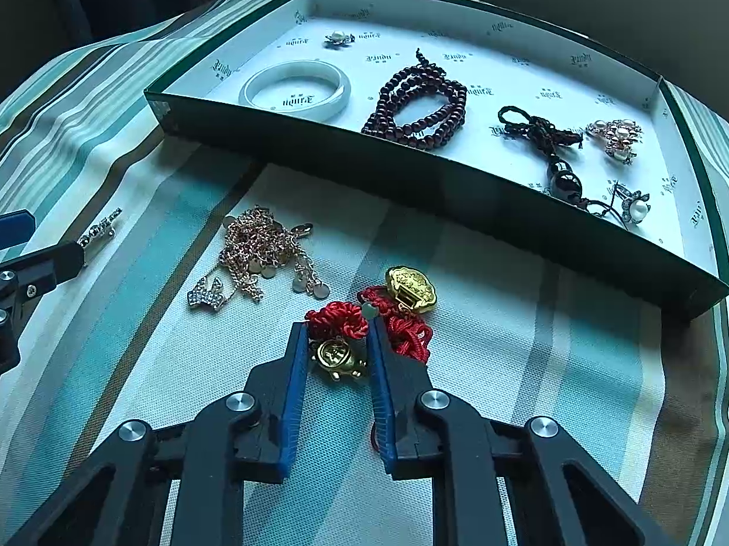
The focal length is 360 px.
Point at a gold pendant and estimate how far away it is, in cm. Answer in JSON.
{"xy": [406, 284], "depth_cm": 12.8}
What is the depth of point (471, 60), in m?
0.23
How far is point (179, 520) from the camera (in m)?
0.04
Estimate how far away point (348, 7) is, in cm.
28.0
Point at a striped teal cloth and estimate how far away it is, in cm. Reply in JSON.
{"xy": [595, 358], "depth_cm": 11.4}
